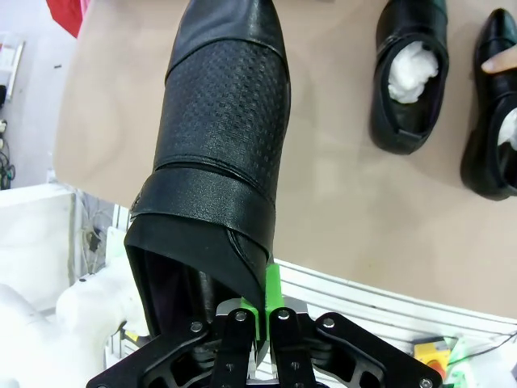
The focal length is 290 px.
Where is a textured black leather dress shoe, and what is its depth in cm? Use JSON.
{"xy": [202, 230], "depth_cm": 11.1}
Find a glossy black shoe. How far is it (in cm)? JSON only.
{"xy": [401, 127], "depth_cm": 26.1}
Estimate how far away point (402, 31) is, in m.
0.258
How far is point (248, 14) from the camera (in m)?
0.139
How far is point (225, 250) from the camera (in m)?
0.111
